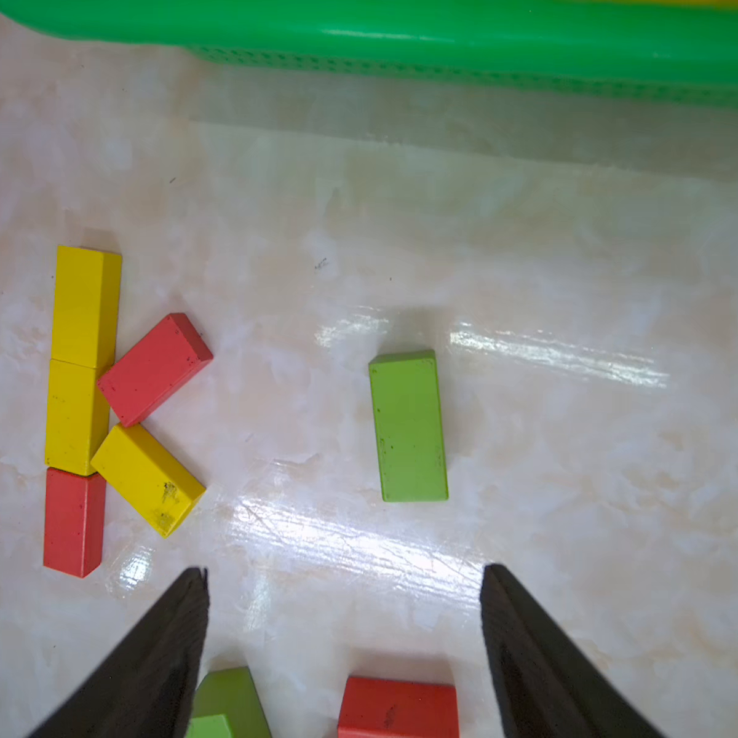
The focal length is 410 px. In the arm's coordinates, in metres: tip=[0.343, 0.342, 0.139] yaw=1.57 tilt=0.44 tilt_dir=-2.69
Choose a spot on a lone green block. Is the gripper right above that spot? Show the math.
Lone green block: at (409, 427)
Where the gripper would land: (383, 460)
Error right in the image ≈ 0.012 m
Error up in the image ≈ 0.015 m
Image right, in the arm's axes = (cos(yaw), sin(yaw)) = (cos(1.57), sin(1.57)) = (0.001, 1.000)
Image up, in the arm's axes = (-sin(yaw), cos(yaw)) = (-1.000, 0.001)
Move = error right × image right + error up × image up = 0.012 × (0.001, 1.000) + 0.015 × (-1.000, 0.001) = (-0.015, 0.012) m
New position = tip + move = (0.343, 0.342) + (-0.015, 0.012) = (0.328, 0.354) m
Distance to move = √((-0.015)² + 0.012²) = 0.019 m
Lined up (within 0.02 m)? 0.019 < 0.02, so yes
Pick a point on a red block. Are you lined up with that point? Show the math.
Red block: at (72, 521)
Where the gripper would land: (383, 460)
Error right in the image ≈ -0.187 m
Error up in the image ≈ -0.053 m
Image right, in the arm's axes = (cos(yaw), sin(yaw)) = (cos(1.57), sin(1.57)) = (0.001, 1.000)
Image up, in the arm's axes = (-sin(yaw), cos(yaw)) = (-1.000, 0.001)
Move = error right × image right + error up × image up = -0.187 × (0.001, 1.000) + (-0.053) × (-1.000, 0.001) = (0.053, -0.187) m
New position = tip + move = (0.343, 0.342) + (0.053, -0.187) = (0.396, 0.155) m
Distance to move = √(0.053² + (-0.187)²) = 0.194 m
Lined up (within 0.02 m)? 0.194 ≥ 0.02, so no
